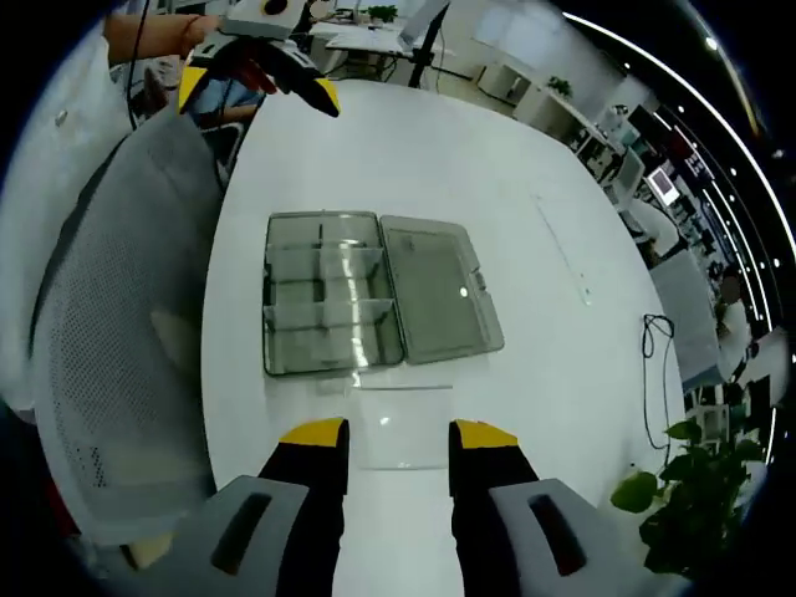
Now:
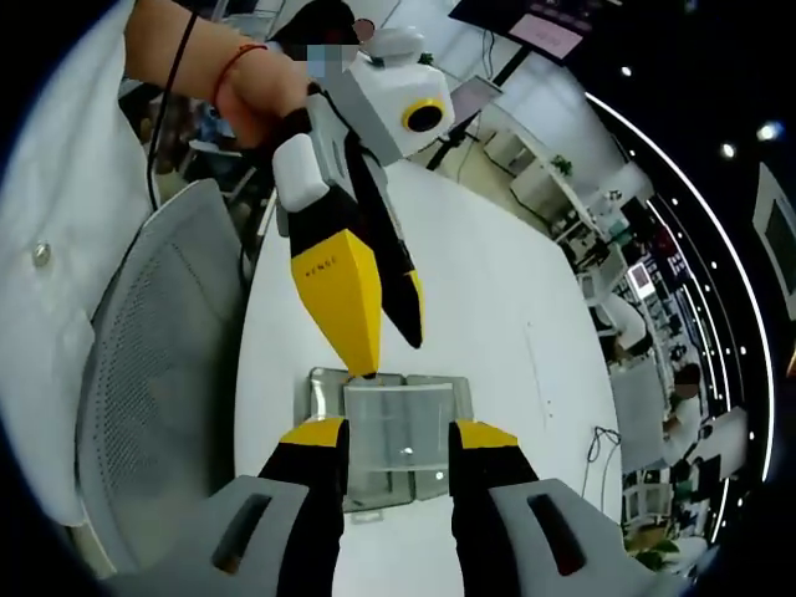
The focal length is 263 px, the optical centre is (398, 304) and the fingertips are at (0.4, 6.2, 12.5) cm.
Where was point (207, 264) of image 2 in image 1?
[181, 169]
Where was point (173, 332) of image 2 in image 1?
[148, 234]
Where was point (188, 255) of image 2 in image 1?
[162, 160]
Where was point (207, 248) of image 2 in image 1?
[181, 156]
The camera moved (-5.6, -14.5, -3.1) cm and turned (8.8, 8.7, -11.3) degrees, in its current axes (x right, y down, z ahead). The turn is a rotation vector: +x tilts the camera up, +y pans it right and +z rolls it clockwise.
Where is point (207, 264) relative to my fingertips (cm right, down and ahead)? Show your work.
In image 1: (181, 169)
Lens distortion: too large to triangulate
Depth by eye ~ 22.5 cm
Right of the camera ~ -20.5 cm
Down from the camera ~ -4.3 cm
Offset = (right, down, depth) - fingertips = (-20.5, -4.3, 22.5) - (0.4, 6.2, 12.5) = (-20.9, -10.5, 10.0) cm
Between the fingers? no
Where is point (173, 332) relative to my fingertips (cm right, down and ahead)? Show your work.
In image 1: (148, 234)
Lens distortion: too large to triangulate
Depth by eye ~ 18.2 cm
Right of the camera ~ -21.6 cm
Down from the camera ~ 2.7 cm
Offset = (right, down, depth) - fingertips = (-21.6, 2.7, 18.2) - (0.4, 6.2, 12.5) = (-22.0, -3.5, 5.7) cm
Between the fingers? no
